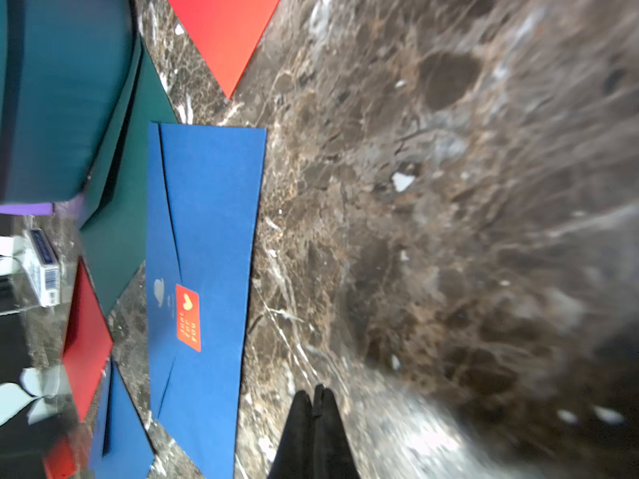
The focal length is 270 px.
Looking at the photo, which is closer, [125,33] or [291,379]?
[291,379]

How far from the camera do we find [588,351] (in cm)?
7.1

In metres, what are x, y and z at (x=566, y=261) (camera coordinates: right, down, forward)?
(0.065, 0.005, 0.073)

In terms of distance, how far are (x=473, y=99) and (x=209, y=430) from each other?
0.219 metres

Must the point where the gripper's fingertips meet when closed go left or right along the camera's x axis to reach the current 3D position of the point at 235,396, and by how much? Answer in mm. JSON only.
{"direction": "left", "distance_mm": 48}

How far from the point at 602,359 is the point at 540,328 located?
13mm

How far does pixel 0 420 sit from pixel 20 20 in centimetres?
76.9

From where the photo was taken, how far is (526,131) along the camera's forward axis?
7.5 cm

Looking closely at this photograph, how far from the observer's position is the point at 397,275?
9.8 centimetres

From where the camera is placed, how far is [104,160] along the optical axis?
0.726 feet

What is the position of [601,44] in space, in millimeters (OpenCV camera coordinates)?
(66, -42, 66)

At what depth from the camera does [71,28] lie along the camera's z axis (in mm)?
150

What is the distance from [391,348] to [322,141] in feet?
0.263

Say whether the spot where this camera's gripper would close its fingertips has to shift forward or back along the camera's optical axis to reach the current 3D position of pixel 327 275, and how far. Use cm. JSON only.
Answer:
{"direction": "forward", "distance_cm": 2.1}

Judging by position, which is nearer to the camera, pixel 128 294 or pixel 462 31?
pixel 462 31

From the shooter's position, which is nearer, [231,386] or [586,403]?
[586,403]

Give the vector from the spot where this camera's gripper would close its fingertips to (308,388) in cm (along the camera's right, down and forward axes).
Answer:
(-0.3, 1.3, 3.1)

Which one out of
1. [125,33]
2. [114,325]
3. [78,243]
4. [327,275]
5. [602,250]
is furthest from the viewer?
[78,243]

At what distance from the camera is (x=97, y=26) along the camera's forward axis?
15.7 cm

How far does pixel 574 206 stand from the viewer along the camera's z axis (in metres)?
0.071

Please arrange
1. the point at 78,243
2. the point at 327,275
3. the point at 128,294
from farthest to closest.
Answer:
the point at 78,243, the point at 128,294, the point at 327,275

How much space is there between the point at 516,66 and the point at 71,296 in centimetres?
47.1

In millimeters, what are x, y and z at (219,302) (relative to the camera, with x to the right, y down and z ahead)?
(-59, 35, 155)

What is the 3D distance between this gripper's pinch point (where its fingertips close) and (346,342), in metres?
0.026

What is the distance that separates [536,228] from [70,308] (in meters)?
0.445

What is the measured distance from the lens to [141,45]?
181mm

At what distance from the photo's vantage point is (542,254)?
0.246 ft
